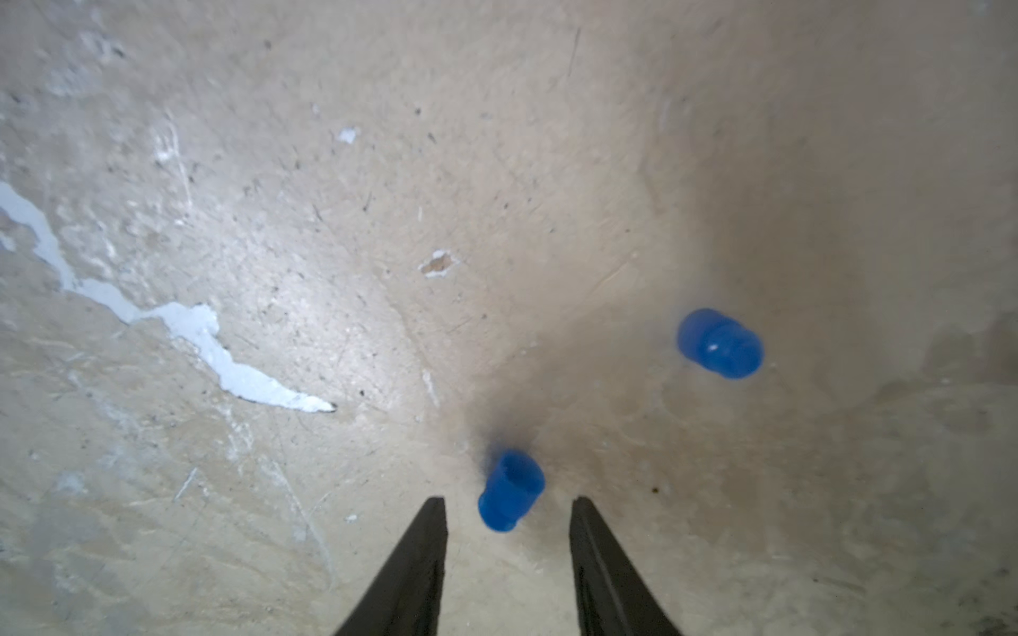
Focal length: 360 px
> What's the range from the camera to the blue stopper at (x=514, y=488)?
107 mm
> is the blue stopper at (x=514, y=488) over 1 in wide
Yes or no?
No
